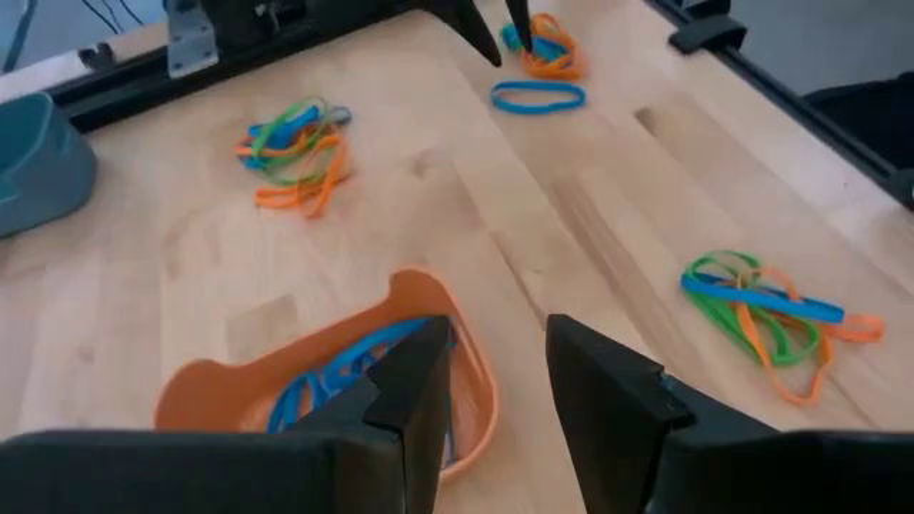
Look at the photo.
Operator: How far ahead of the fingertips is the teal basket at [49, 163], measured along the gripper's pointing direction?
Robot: 0.271 m
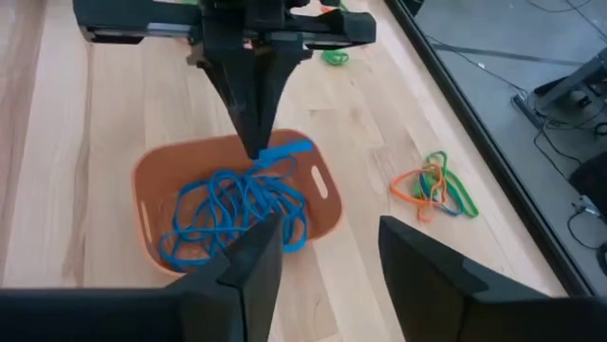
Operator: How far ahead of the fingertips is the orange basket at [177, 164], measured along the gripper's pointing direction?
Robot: 0.146 m
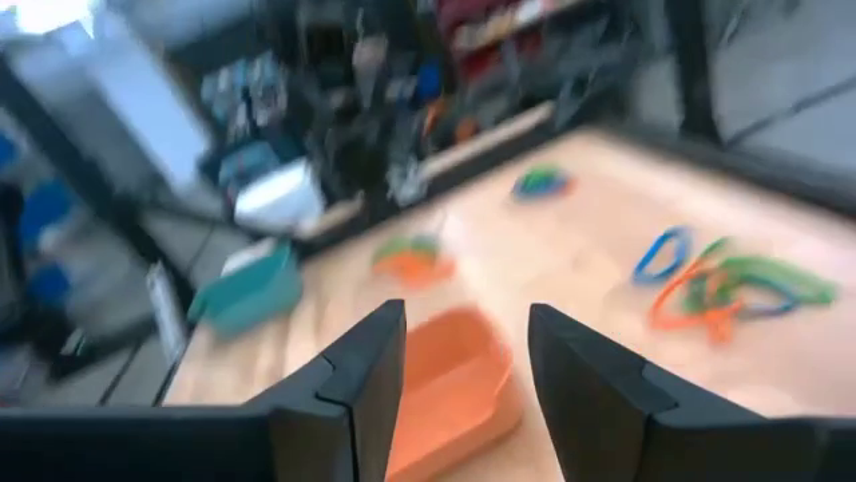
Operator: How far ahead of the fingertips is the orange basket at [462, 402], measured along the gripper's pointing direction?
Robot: 0.195 m
